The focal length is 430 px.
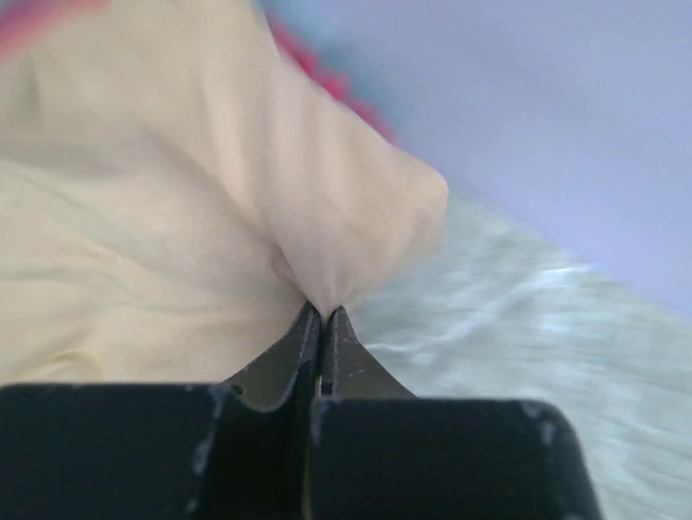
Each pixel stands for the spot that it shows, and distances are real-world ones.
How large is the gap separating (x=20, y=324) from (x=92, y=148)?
116 millimetres

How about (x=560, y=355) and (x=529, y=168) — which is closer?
(x=529, y=168)

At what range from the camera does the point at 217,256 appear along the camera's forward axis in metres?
0.271

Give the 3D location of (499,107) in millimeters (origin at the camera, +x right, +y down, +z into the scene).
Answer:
(100, -100, 278)

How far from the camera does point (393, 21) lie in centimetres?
24.9

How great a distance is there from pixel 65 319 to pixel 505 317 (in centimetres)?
35.2

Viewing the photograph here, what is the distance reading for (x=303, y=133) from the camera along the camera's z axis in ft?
0.773

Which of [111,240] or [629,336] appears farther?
[629,336]

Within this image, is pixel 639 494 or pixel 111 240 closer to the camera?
pixel 111 240

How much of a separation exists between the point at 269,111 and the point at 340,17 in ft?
0.265

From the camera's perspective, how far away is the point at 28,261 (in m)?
0.256

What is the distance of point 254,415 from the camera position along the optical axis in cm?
4.3

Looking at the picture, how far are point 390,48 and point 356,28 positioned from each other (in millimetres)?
24

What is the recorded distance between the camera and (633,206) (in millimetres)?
317

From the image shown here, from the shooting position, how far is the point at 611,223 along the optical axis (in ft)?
1.156

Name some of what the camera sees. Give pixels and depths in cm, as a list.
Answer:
- tan t-shirt (151, 217): 26.3 cm

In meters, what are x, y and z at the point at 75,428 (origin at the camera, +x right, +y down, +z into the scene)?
(-0.020, 0.013, 0.032)

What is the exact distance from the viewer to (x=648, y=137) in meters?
0.247
